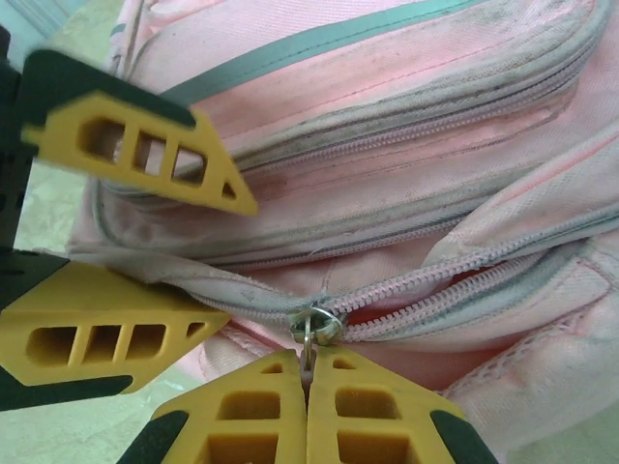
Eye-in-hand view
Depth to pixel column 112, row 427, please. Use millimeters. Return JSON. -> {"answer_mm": 229}
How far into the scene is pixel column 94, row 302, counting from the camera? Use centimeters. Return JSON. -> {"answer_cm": 10.3}
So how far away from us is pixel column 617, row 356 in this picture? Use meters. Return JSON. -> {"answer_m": 0.100}
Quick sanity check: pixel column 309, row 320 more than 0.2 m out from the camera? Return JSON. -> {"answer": false}
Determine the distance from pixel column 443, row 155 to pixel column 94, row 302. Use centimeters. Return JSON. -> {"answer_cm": 11.6}
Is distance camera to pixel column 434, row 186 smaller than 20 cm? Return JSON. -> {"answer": true}
